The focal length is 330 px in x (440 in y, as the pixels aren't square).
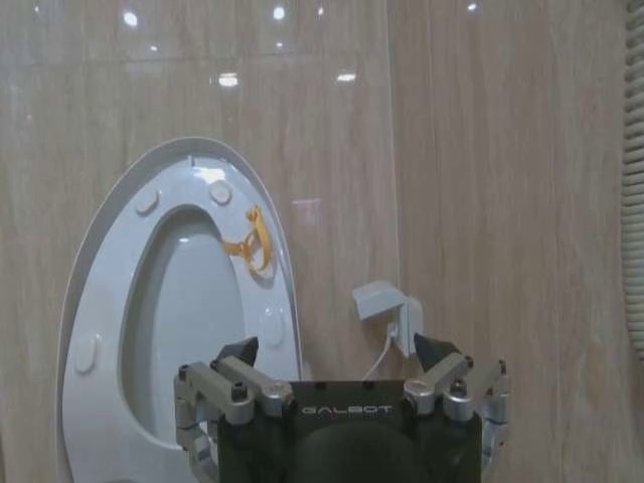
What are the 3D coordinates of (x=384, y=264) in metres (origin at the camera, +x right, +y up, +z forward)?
(0.166, -0.039, 0.890)

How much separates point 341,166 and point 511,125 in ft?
1.60

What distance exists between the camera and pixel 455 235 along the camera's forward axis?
22.82 inches

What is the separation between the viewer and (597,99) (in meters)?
0.31

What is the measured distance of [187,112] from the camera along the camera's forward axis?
824 millimetres

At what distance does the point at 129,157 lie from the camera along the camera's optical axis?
815 millimetres

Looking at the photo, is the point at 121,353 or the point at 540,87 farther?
the point at 121,353

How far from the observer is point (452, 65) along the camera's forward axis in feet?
1.85

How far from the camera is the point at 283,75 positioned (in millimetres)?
845

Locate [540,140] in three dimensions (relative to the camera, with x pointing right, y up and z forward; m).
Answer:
(0.252, 0.091, 0.379)

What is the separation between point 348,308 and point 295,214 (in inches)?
9.28

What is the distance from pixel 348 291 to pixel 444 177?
367mm

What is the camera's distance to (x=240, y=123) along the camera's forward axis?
840 millimetres

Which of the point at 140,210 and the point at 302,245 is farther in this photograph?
the point at 302,245

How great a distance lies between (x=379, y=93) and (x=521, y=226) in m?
0.55

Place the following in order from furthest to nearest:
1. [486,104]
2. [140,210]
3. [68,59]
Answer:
1. [68,59]
2. [140,210]
3. [486,104]

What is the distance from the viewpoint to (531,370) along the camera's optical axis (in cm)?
40.8

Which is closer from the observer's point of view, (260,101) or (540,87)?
(540,87)

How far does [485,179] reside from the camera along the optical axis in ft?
1.59

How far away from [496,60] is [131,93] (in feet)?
2.63

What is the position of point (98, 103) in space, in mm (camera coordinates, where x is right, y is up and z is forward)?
(-552, 259, 804)

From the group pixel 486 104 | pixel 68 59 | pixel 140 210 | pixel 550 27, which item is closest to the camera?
pixel 550 27

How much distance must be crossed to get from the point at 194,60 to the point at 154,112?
0.14 metres
